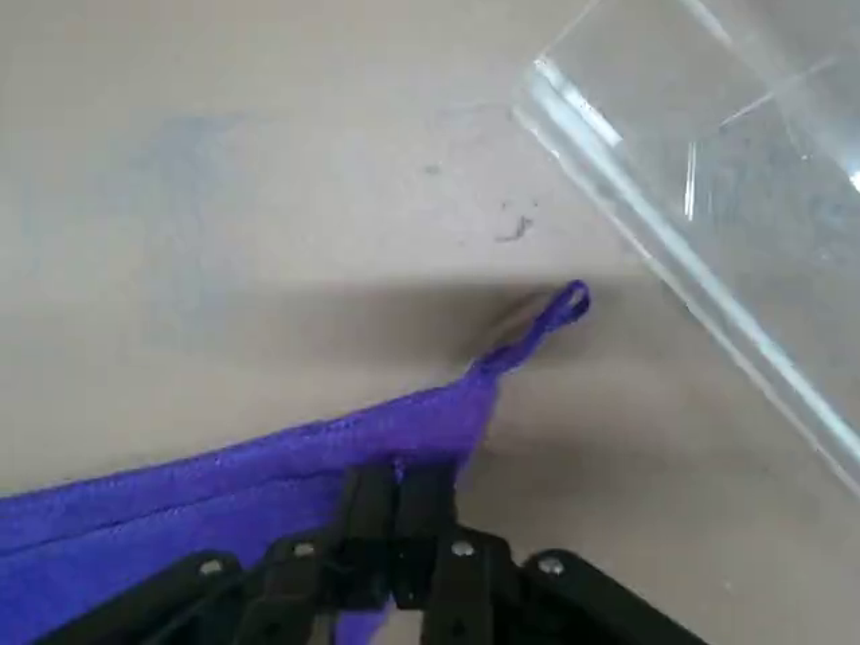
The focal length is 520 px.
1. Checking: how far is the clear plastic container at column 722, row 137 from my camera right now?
6.7 inches
